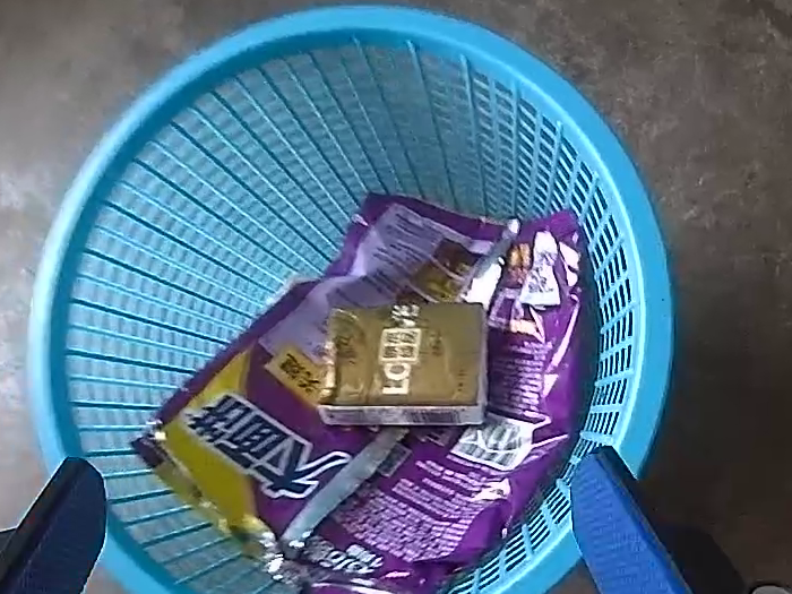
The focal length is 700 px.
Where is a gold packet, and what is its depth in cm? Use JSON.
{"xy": [406, 361], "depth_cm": 29.9}
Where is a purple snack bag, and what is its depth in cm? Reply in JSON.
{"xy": [242, 444], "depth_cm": 30.8}
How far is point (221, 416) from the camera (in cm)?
31.3
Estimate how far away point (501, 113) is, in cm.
26.3
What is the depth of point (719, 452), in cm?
36.9
